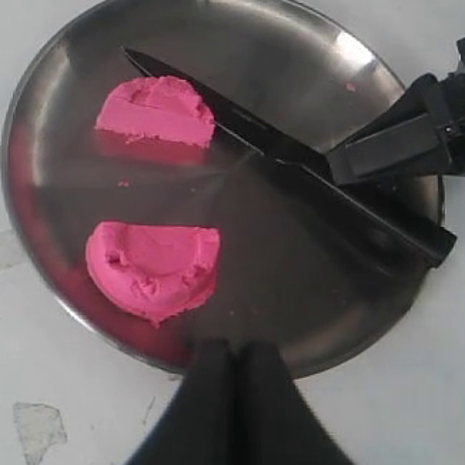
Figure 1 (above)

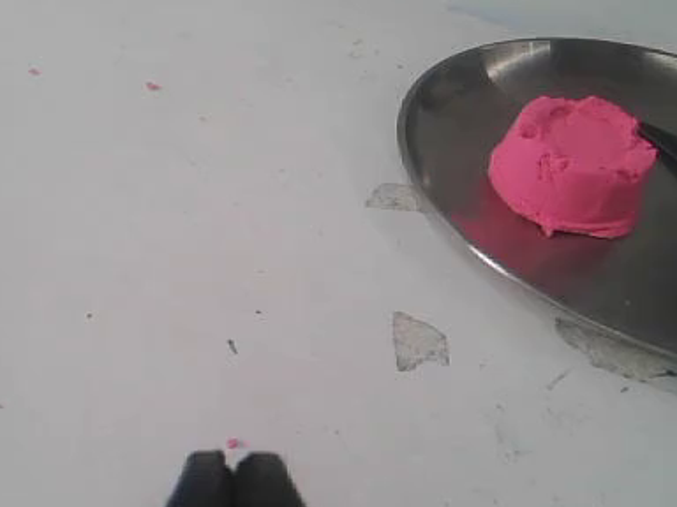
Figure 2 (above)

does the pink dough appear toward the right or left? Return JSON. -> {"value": "right"}
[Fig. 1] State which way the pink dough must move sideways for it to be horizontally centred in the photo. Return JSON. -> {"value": "right"}
